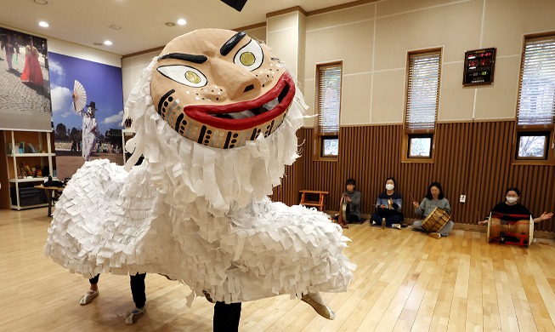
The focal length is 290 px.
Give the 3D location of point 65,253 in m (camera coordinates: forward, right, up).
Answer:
(1.37, -0.99, -0.41)

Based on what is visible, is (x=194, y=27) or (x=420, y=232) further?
(x=194, y=27)

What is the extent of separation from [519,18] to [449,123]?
154 centimetres

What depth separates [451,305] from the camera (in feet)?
7.35

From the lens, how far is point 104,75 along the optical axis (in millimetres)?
7344

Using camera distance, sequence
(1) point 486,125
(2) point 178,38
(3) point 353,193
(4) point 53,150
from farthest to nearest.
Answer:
(4) point 53,150
(3) point 353,193
(1) point 486,125
(2) point 178,38

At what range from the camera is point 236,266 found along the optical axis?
41.4 inches

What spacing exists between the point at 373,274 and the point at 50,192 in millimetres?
5724

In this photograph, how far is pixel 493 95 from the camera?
4.05 m

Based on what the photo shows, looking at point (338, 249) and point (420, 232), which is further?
point (420, 232)

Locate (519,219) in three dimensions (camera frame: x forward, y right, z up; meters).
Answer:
(3.64, 3.02, -0.66)

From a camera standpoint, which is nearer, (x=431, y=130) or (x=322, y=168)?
(x=431, y=130)

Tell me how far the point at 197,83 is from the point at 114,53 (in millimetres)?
8144

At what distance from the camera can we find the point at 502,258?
3213 mm

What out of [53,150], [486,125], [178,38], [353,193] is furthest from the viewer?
[53,150]

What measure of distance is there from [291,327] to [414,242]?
2.53m

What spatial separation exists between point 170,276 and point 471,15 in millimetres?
5016

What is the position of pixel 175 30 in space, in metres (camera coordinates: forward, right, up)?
(5.99, -2.09, 2.78)

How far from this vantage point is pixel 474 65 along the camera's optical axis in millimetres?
4074

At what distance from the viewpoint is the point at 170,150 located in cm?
84

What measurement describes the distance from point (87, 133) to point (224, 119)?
7640 mm

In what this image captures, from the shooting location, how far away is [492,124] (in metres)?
4.09

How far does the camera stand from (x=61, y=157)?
655cm
